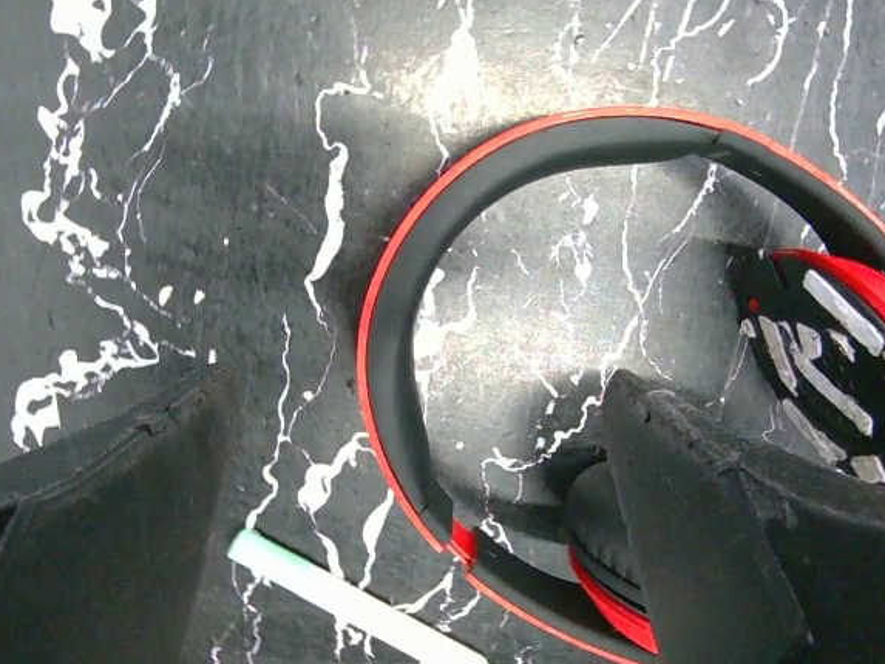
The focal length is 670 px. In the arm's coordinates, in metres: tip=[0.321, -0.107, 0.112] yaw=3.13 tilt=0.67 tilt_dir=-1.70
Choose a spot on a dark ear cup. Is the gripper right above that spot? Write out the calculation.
Dark ear cup: at (592, 513)
Where the gripper would land: (402, 315)
Error right in the picture ~ 0.063 m
Error up in the picture ~ -0.067 m
Picture right, in the arm's axes = (cos(yaw), sin(yaw)) = (cos(3.13), sin(3.13)) = (-1.000, 0.012)
Picture up, in the arm's axes = (-sin(yaw), cos(yaw)) = (-0.012, -1.000)
Move = error right * picture right + error up * picture up = 0.063 * (-1.000, 0.012) + (-0.067) * (-0.012, -1.000) = (-0.062, 0.068) m
Target = tip + move = (0.321, -0.107) + (-0.062, 0.068) = (0.259, -0.039) m
Distance to move = sqrt((-0.062)**2 + 0.068**2) = 0.092 m
Lined up (within 0.02 m)? 0.092 >= 0.02, so no
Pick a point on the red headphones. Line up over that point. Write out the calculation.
Red headphones: at (870, 366)
Where the gripper would land: (402, 315)
Error right in the picture ~ 0.133 m
Error up in the picture ~ -0.009 m
Picture right, in the arm's axes = (cos(yaw), sin(yaw)) = (cos(3.13), sin(3.13)) = (-1.000, 0.012)
Picture up, in the arm's axes = (-sin(yaw), cos(yaw)) = (-0.012, -1.000)
Move = error right * picture right + error up * picture up = 0.133 * (-1.000, 0.012) + (-0.009) * (-0.012, -1.000) = (-0.133, 0.011) m
Target = tip + move = (0.321, -0.107) + (-0.133, 0.011) = (0.188, -0.096) m
Distance to move = sqrt((-0.133)**2 + 0.011**2) = 0.133 m
Lined up already (within 0.02 m)? 0.133 >= 0.02, so no
